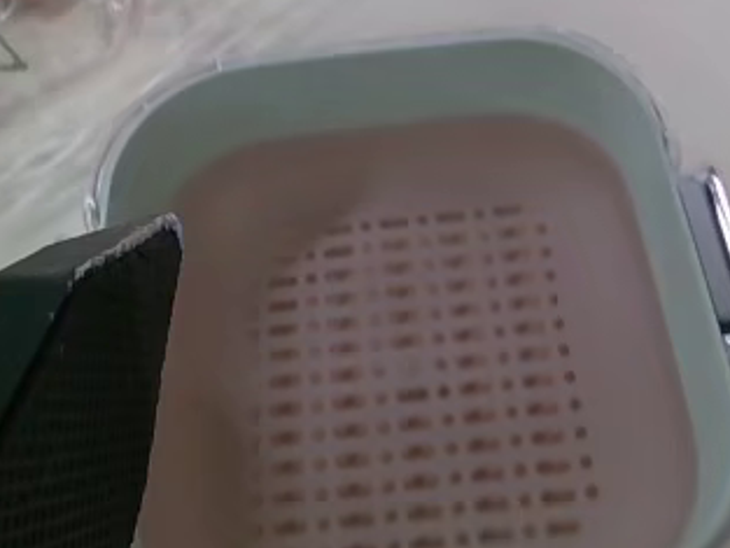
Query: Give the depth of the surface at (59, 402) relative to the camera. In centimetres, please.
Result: approx. 6.9 cm
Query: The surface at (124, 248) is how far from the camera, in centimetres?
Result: approx. 8.5 cm
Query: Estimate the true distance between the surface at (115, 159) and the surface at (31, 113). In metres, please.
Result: approx. 0.130 m
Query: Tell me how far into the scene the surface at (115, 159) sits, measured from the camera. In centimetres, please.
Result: approx. 22.5 cm
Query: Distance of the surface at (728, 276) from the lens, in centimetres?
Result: approx. 19.6 cm
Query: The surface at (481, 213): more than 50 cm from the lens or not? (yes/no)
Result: no
